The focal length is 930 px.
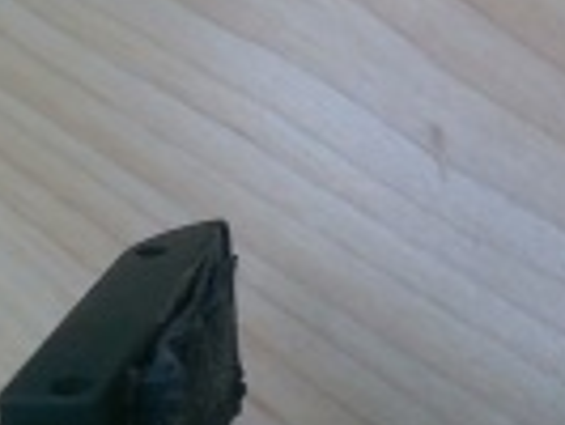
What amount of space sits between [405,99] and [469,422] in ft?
0.171

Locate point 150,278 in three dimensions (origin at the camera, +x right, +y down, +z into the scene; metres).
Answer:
(-0.011, 0.006, 0.084)

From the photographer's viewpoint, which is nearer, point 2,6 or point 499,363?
point 499,363

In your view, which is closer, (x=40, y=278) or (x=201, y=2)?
(x=40, y=278)

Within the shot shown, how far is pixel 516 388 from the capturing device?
12.0cm

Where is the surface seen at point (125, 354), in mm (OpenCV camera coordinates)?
(-11, 11, 71)

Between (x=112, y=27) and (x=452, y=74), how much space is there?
2.21 inches

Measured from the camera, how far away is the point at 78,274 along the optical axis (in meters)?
0.137

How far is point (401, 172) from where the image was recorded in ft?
0.454

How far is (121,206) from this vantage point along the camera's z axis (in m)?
0.141

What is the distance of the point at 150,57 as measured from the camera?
6.06 inches

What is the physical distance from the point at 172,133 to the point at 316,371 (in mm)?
45

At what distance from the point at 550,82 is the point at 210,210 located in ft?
0.186

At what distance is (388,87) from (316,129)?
14 millimetres

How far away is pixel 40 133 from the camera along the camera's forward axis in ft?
0.489

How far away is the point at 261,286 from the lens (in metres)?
0.132

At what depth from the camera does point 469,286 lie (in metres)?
0.128

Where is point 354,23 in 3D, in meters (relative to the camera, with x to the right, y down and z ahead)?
(0.012, -0.031, 0.153)

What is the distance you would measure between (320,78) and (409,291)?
0.129 ft

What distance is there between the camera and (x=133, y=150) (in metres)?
0.146

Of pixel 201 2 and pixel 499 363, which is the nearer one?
pixel 499 363
